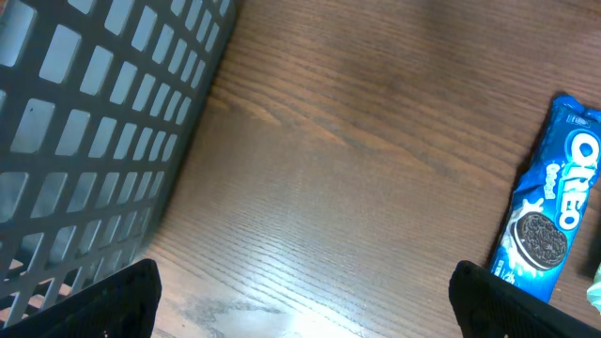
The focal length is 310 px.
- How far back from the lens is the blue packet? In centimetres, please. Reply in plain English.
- The camera's distance to the blue packet comes out to 26.0 centimetres.
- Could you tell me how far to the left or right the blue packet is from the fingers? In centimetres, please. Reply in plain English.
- To line the gripper up with the blue packet, it needs to move 21.3 centimetres right.
